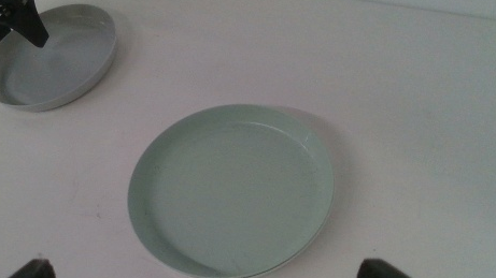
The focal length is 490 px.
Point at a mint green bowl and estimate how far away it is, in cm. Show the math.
Position in the image: (230, 195)
Edges: (129, 192), (332, 192)
Apparent span = 332 - 129 = 203 px
True span ~ 18.2 cm
Depth = focal length * true span / apparent span = 490 * 18.2 / 203 = 43.9 cm
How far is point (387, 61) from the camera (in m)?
0.496
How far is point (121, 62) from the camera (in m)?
0.606
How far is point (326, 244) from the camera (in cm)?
40.6
